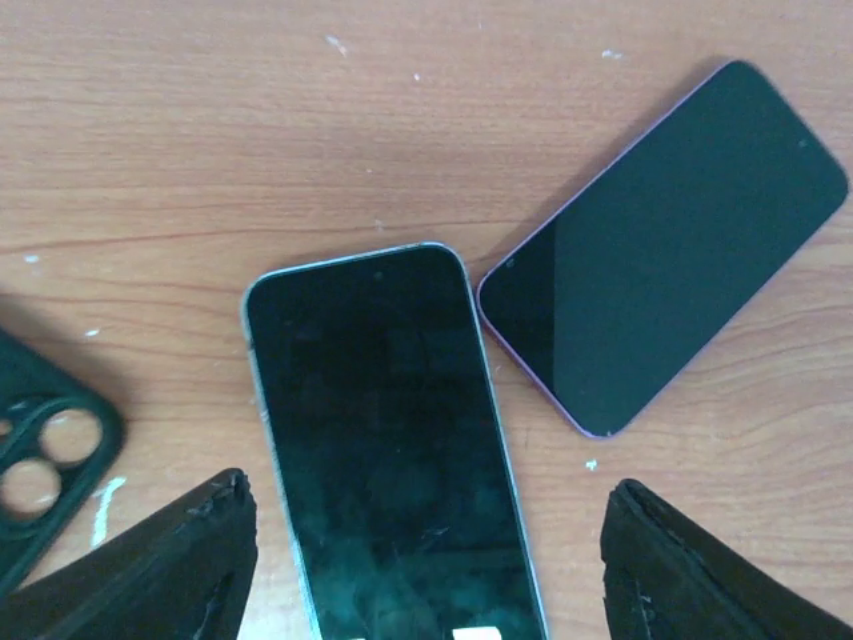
**Question:** Determine whether the dark phone located at (623, 286) is wider than 20 centimeters. Reply YES or NO.
**Answer:** NO

**Question:** From the camera, how far is the dark phone located at (623, 286)?
**Answer:** 18.3 centimeters

